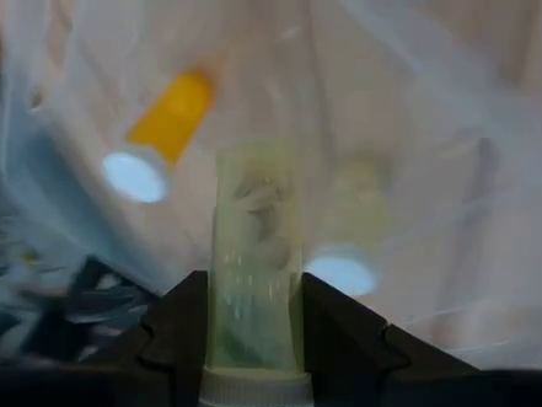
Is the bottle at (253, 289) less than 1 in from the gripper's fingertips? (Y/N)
Y.
